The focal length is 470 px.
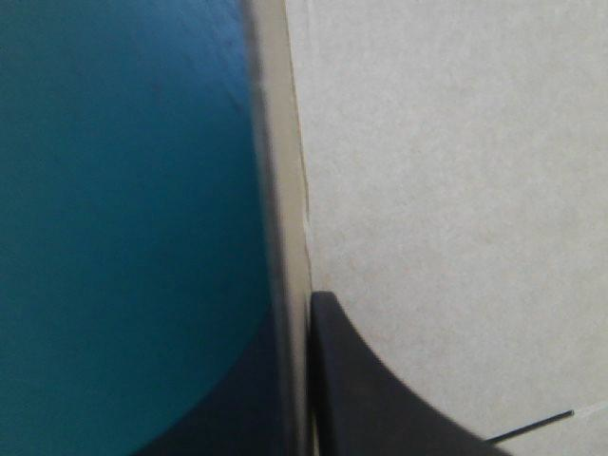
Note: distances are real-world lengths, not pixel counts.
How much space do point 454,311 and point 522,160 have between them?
7.7cm

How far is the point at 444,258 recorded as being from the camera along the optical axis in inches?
8.68

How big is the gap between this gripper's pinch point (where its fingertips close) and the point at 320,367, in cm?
3.1

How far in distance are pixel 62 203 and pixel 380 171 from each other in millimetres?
145

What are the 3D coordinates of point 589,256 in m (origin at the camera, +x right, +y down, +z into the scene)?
(0.133, 0.024, 0.218)

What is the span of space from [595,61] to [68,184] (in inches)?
9.22

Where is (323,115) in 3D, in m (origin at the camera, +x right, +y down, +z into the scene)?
(0.010, -0.039, 0.207)

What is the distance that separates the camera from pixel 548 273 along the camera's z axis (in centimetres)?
22.1

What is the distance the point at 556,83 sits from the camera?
20.2 centimetres

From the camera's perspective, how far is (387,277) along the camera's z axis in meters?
0.223

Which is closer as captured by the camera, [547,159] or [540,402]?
[547,159]

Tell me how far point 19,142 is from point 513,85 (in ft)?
0.708

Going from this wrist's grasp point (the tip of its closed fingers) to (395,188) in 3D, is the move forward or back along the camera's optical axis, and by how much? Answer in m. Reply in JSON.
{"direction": "forward", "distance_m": 0.094}

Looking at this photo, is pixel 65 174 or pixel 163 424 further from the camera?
pixel 163 424

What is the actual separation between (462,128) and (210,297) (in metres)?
0.138

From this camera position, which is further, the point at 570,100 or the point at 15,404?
the point at 15,404

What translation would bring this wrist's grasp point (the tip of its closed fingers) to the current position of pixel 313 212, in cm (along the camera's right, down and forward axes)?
(0.5, -2.8, 9.7)

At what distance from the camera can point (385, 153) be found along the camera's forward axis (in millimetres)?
210

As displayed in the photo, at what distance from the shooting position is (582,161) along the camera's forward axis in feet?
0.687

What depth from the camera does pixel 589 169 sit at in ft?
0.689

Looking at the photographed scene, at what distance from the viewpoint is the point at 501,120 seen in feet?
0.676

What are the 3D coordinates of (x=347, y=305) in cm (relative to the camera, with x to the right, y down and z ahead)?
(2.3, 4.9, 22.6)

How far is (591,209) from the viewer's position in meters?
0.214

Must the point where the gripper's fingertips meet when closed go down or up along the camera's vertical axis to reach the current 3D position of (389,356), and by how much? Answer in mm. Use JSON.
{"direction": "down", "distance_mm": 43}
